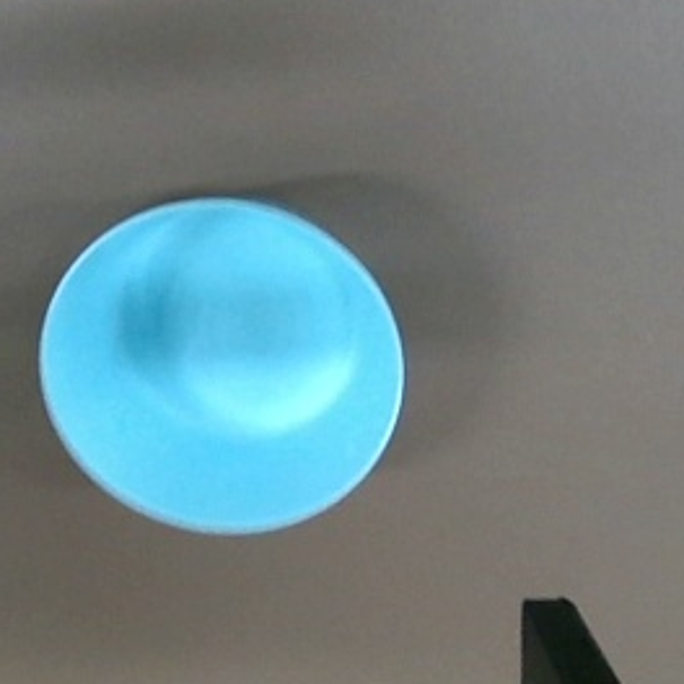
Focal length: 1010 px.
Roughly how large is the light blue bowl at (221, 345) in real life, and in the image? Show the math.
Physical span: about 12.2 cm
Edge pixels: (42, 366), (402, 366)
Span in pixels = 402 - 42 = 360 px
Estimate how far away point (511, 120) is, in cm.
34.5
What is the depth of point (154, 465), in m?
0.368
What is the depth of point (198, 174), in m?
0.359
